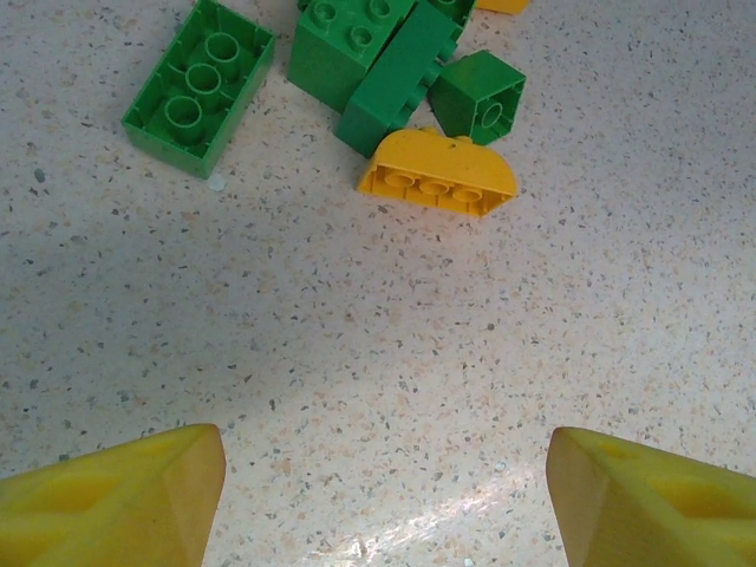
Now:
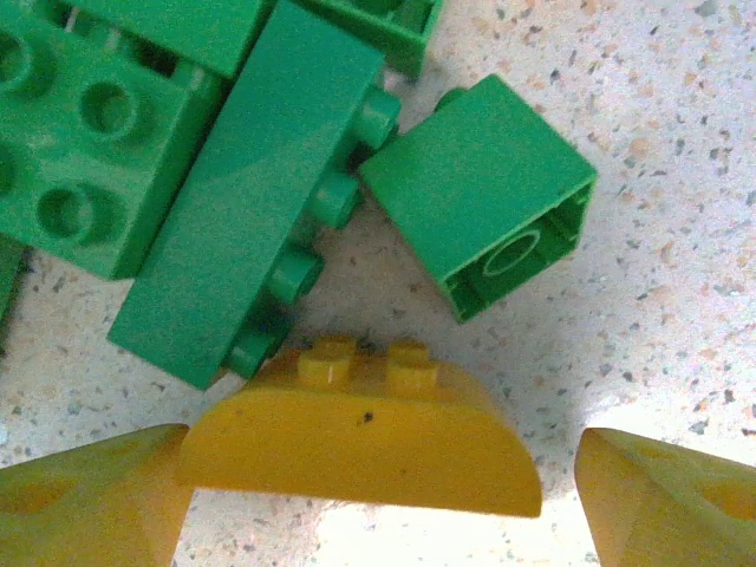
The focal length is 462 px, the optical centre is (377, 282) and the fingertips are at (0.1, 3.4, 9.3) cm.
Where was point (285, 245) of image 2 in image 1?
[418, 83]
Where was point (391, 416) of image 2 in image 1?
[462, 147]
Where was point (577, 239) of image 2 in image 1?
[512, 124]
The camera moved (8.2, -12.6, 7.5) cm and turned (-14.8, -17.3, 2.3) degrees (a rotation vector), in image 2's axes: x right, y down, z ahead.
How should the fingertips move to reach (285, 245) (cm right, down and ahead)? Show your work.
Same point in image 1: (418, 83)
Lens distortion: small
Corrected for the turn = (418, 83) rotated by (14.8, 17.3, -2.3) degrees = (576, -112)
Shift in y = -112 - 245 = -357 px
Pixels from centre = -112 - 282 = -394 px
Depth = (focal length * move down - pixels from centre * move ahead) / shift = (462 * (-12.6) - (-394) * 7.5) / (-357) = (-5821.2 - (-2955)) / (-357) = -2866.2 / (-357) = 8.0 cm
Right of the camera = (x - centre x) * depth / focal length = (285 - 377) * 8.0 / 462 = -1.6 cm
Down from the camera = (y - centre y) * depth / focal length = (245 - 282) * 8.0 / 462 = -0.6 cm
From the fingertips = (right, down, depth) - fingertips = (-1.6, -0.6, 8.0) - (0.1, 3.4, 9.3) = (-1.7, -4.0, -1.3) cm
Is that point where the fingertips would close? no
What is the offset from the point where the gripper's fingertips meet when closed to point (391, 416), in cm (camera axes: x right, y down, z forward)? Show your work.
Same point in image 1: (462, 147)
Lens distortion: small
Corrected for the turn = (462, 147) rotated by (14.8, 17.3, -2.3) degrees = (634, -32)
Shift in y = -32 - 416 = -448 px
Pixels from centre = -32 - 282 = -314 px
Depth = (focal length * move down - pixels from centre * move ahead) / shift = (462 * (-12.6) - (-314) * 7.5) / (-448) = (-5821.2 - (-2355)) / (-448) = -3466.2 / (-448) = 7.7 cm
Right of the camera = (x - centre x) * depth / focal length = (391 - 377) * 7.7 / 462 = 0.2 cm
Down from the camera = (y - centre y) * depth / focal length = (416 - 282) * 7.7 / 462 = 2.2 cm
From the fingertips = (right, down, depth) - fingertips = (0.2, 2.2, 7.7) - (0.1, 3.4, 9.3) = (0.1, -1.2, -1.6) cm
Is that point where the fingertips would close? maybe
